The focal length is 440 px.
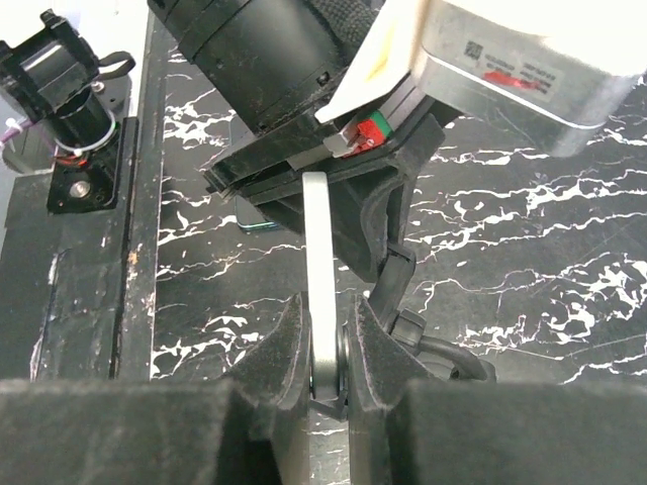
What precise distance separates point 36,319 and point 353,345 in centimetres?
40.9

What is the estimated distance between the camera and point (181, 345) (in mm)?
390

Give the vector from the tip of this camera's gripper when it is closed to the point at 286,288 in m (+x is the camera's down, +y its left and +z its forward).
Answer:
(0.021, 0.038, 0.260)

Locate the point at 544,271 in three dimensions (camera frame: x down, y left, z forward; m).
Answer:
(0.027, -0.208, 0.403)

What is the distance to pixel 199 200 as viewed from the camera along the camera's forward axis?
461 mm

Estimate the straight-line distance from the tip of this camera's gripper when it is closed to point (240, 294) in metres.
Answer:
0.27

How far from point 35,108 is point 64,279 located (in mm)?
160

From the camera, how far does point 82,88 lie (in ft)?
1.40

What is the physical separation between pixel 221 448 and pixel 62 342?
1.420 feet

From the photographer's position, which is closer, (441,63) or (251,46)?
(441,63)

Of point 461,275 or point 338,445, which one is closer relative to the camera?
point 338,445

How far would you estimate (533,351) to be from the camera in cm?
36.9

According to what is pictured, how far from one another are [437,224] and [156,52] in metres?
0.43

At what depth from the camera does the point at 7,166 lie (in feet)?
1.62

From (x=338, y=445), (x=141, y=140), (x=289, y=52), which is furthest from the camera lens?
(x=141, y=140)

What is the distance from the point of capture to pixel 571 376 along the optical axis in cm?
35.8

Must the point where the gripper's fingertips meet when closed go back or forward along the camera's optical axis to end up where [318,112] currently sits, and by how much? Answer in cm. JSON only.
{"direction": "back", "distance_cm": 2.8}

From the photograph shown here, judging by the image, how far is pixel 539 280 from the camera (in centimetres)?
39.9

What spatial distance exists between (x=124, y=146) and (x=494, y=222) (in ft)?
1.35

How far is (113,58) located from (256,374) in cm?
50.8

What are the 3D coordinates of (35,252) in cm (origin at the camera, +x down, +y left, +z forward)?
(1.0, 28.5, 44.0)

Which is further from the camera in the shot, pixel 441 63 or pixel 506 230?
pixel 506 230

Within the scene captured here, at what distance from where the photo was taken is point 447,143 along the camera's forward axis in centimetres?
47.8

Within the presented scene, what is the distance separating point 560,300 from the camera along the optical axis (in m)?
0.39

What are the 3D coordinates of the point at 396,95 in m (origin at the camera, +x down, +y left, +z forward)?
(-0.040, -0.020, 0.119)

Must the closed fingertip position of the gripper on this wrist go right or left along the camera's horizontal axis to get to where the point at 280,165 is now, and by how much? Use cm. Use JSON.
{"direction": "left", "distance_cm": 2.0}

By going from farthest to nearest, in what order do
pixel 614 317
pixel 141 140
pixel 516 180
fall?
pixel 141 140 → pixel 516 180 → pixel 614 317
